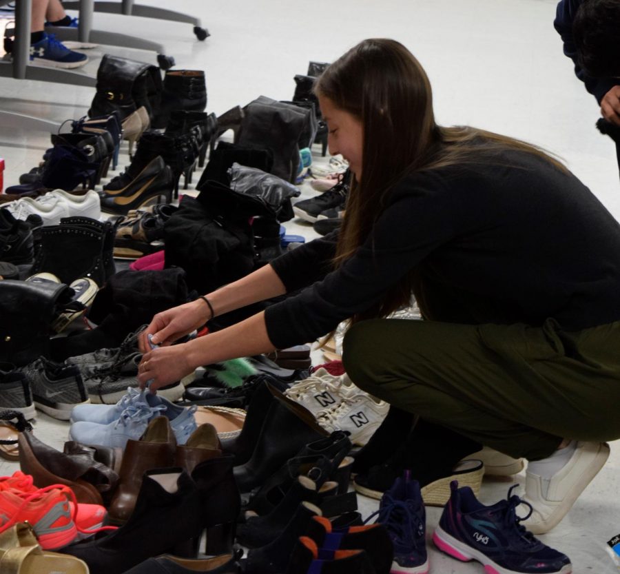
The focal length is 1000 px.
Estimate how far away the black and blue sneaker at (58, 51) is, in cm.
631.2
